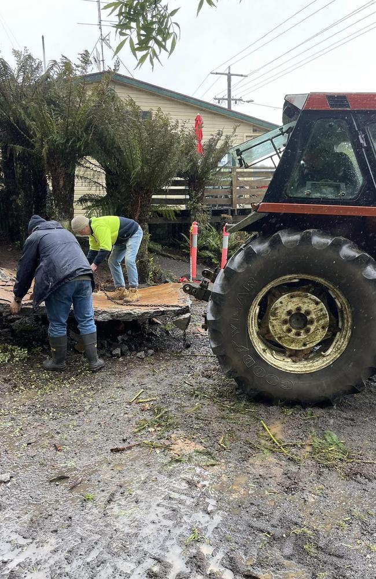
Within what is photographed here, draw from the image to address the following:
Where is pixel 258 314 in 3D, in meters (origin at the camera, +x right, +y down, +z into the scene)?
(0.64, 0.22, 3.75)

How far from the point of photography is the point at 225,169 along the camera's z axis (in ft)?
37.5

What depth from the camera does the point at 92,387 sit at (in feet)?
13.0

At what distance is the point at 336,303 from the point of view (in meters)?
3.28

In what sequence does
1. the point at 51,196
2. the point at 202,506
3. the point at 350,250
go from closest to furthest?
1. the point at 202,506
2. the point at 350,250
3. the point at 51,196

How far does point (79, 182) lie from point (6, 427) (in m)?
8.94

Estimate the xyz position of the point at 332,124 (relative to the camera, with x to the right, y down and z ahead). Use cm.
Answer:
(113, -129, 324)

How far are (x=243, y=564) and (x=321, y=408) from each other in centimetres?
167

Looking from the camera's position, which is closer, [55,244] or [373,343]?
[373,343]

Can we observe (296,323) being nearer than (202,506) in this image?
No

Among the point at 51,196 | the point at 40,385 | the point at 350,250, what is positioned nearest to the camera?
the point at 350,250

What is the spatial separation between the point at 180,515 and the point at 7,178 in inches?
323

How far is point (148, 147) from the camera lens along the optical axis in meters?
7.13

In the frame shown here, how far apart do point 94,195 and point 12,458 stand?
616cm

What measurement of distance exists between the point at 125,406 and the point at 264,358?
125 cm

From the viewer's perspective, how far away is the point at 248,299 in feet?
10.8

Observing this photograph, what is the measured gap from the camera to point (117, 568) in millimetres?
1896

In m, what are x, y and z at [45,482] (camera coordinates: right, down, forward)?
(-0.89, 1.20, 2.58)

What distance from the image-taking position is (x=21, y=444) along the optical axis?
2.99 meters

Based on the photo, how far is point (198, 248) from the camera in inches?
411

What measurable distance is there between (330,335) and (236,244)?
6896 mm

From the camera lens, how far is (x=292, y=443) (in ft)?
9.59

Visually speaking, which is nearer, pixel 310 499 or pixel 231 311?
pixel 310 499
